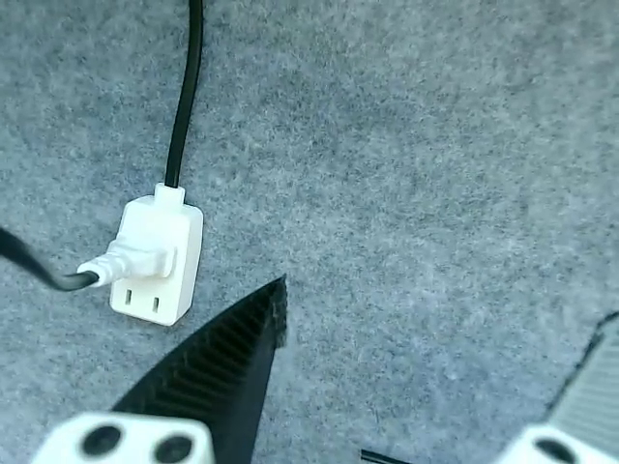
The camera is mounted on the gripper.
Q1. What distance separates the surface at [220, 99] from the camera?
A1. The depth is 18.5cm.

Q2. Check whether the distance from the camera to the surface at [41, 224] exceeds 10cm.
A2. Yep.

Q3. The surface at [416, 353] — depth?
A3. Around 19.7cm.

Q4. What is the distance between the camera and the surface at [467, 317]?
A4. Close to 18.9cm.

Q5. From the camera, how far is the surface at [16, 43]?
A5. That's 19.2cm.

Q6. 8.9cm — is the surface at [333, 28] closer than that to the camera?
A6. Nope.

Q7. distance from camera to the surface at [73, 165]?
A7. Somewhere near 20.1cm.

